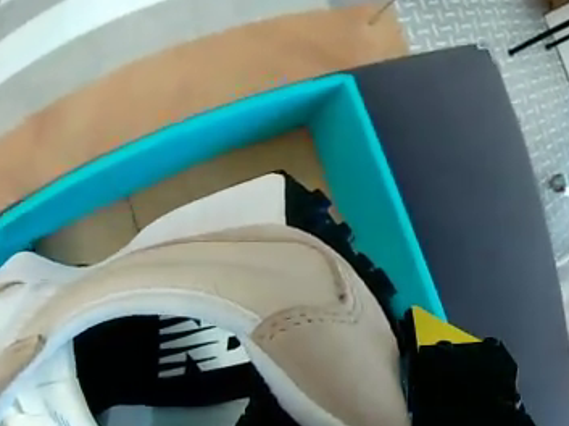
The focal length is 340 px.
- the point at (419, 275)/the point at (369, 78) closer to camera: the point at (419, 275)
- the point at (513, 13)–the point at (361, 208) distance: 1844 mm
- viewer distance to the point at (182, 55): 1045 mm
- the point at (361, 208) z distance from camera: 299 mm
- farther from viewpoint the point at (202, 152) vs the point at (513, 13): the point at (513, 13)
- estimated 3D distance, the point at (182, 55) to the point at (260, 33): 285 mm
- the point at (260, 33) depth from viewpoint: 1087 mm
